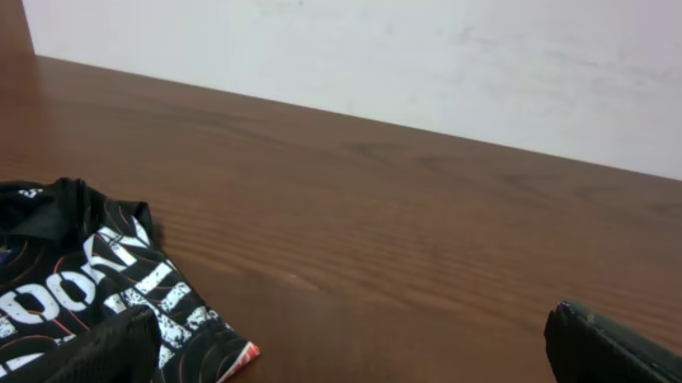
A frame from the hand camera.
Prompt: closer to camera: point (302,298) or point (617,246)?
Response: Point (302,298)

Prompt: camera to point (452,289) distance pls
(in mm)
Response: 342 mm

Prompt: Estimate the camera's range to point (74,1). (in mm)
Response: 576 mm

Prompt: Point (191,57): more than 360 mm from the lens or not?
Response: Yep

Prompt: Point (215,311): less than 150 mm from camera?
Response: Nope

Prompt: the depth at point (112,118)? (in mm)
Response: 497 mm

